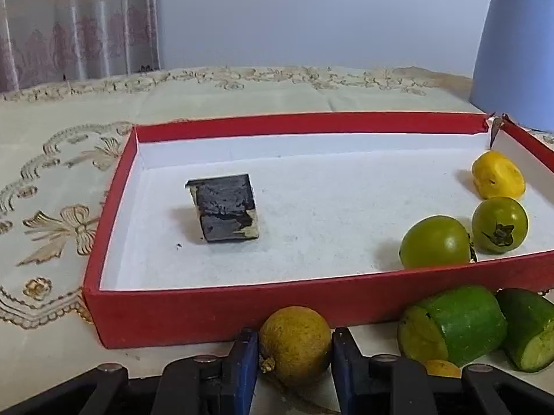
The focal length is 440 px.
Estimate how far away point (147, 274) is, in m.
0.21
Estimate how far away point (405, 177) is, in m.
0.31
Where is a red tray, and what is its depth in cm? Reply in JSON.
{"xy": [240, 312], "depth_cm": 16.7}
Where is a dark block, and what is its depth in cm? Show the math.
Pixel: (223, 214)
Edge pixels: (217, 176), (227, 242)
Size in the image = sqrt((227 - 217)**2 + (242 - 176)**2) = 67 px
Real size ~ 3.5 cm
Distance = focal length * real size / size in the image = 440 * 3.5 / 67 = 23.0 cm
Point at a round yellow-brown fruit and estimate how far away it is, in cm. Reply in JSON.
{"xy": [295, 348], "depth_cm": 13.5}
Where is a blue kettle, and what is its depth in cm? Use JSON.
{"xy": [540, 40], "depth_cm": 41.4}
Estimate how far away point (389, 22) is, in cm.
104.7
